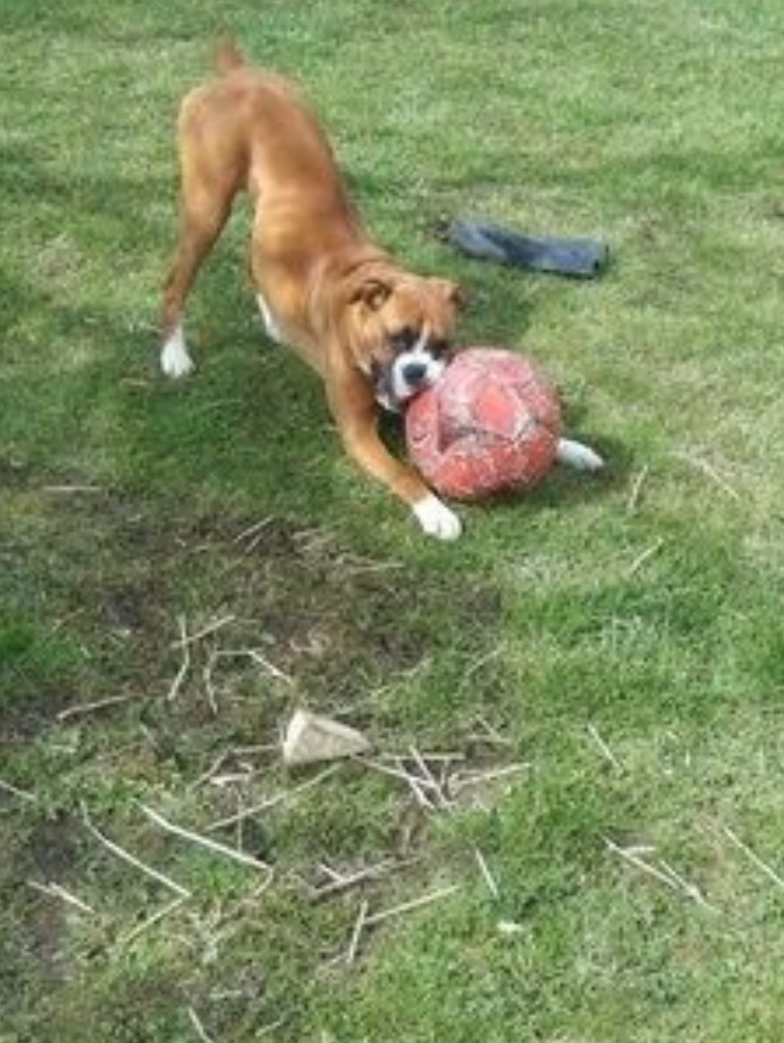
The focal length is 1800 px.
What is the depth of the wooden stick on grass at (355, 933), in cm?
301.5
